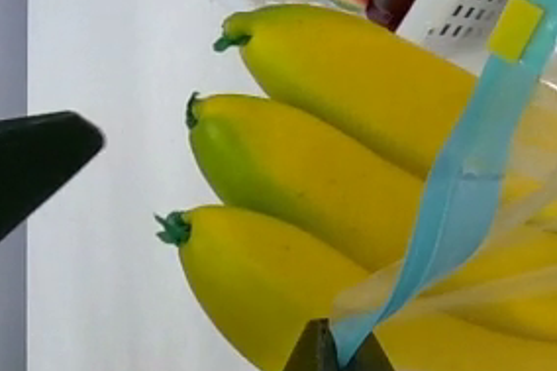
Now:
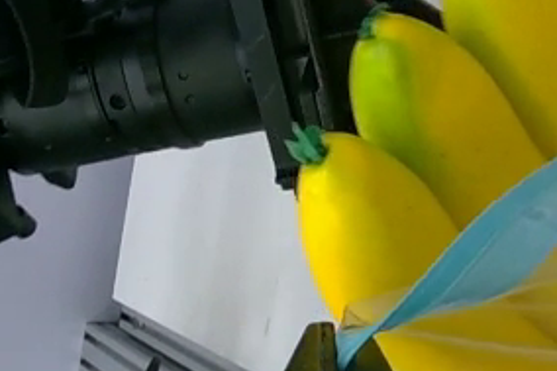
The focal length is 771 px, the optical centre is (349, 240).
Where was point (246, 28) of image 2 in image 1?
moved
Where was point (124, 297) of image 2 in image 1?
out of view
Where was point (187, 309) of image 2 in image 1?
out of view
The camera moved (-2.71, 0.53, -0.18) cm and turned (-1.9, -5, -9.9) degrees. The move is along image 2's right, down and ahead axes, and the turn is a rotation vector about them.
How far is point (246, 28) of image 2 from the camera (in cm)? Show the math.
Match in image 1: it moved, so can't triangulate
Estimated depth: about 22.3 cm
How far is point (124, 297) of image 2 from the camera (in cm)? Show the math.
Match in image 1: out of view, so can't triangulate
Estimated depth: about 82.0 cm
